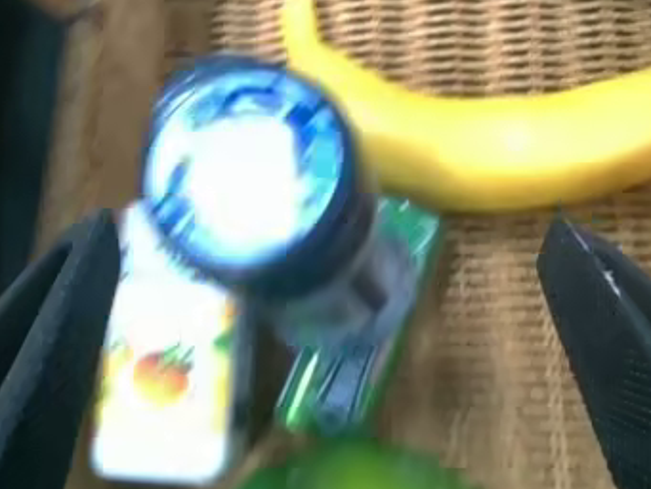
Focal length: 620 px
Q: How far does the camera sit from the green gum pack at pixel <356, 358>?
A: Approximately 19.1 cm.
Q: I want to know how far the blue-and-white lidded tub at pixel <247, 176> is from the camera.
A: Approximately 11.5 cm.
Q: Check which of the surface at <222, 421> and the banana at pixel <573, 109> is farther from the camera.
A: The banana at pixel <573, 109>.
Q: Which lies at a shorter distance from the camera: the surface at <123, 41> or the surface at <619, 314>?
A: The surface at <619, 314>.
